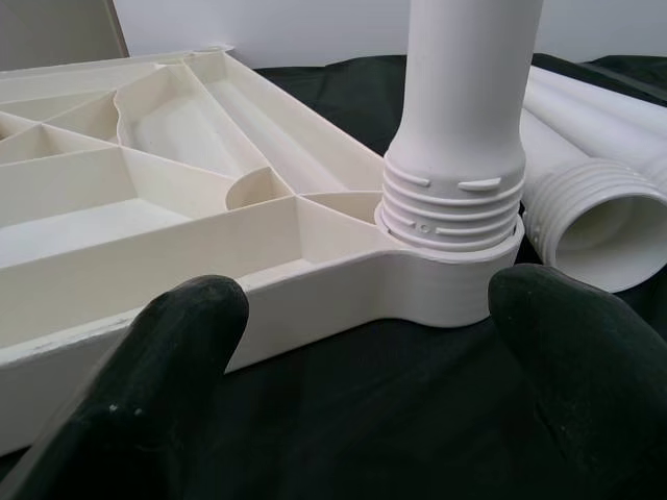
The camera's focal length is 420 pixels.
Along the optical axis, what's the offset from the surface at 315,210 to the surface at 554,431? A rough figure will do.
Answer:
-106 millimetres
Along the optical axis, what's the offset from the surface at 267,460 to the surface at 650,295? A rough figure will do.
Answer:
52 millimetres
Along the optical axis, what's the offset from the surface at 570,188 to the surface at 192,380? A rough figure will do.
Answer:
-93 millimetres
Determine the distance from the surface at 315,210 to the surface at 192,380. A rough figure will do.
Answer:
119 millimetres
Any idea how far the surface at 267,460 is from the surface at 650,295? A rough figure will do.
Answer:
168 millimetres
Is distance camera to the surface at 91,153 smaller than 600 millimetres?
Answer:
Yep
